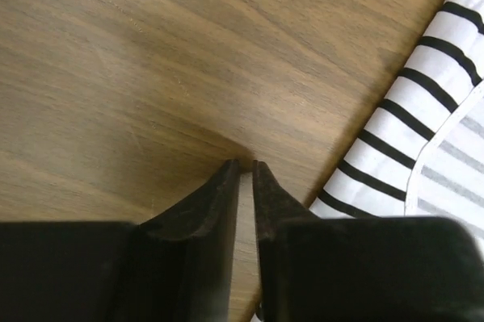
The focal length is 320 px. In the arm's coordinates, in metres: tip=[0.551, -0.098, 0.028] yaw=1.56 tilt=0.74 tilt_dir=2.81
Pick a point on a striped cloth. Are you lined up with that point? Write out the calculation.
Striped cloth: pixel (431, 154)
Going straight down, the gripper lands at: (242, 164)
Offset right in the image ~ 0.105 m
Offset up in the image ~ -0.002 m
Image right, in the arm's axes = (cos(yaw), sin(yaw)) = (cos(1.56), sin(1.56)) = (0.011, 1.000)
Image up, in the arm's axes = (-sin(yaw), cos(yaw)) = (-1.000, 0.011)
Move = offset right * image right + offset up * image up = 0.105 * (0.011, 1.000) + (-0.002) * (-1.000, 0.011) = (0.003, 0.105) m
Goal = tip + move = (0.551, -0.098) + (0.003, 0.105) = (0.554, 0.007) m
Length of the move = sqrt(0.003**2 + 0.105**2) = 0.105 m
Lined up (within 0.02 m)? 0.105 >= 0.02, so no
